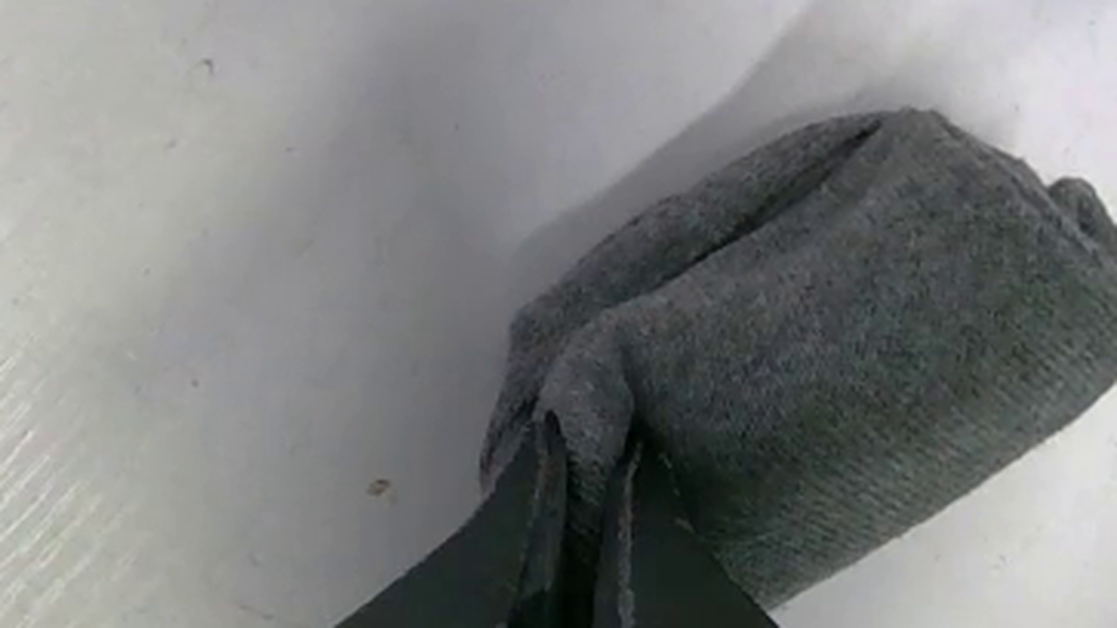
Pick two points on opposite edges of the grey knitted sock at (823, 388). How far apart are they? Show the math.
Real size ~ 5.1 cm
Edges: (700, 185), (908, 527)
Size in pixels = sqrt((908 - 700)**2 + (527 - 185)**2) = 400 px
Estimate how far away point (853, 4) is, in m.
0.175
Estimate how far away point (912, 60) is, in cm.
18.0
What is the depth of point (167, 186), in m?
0.142
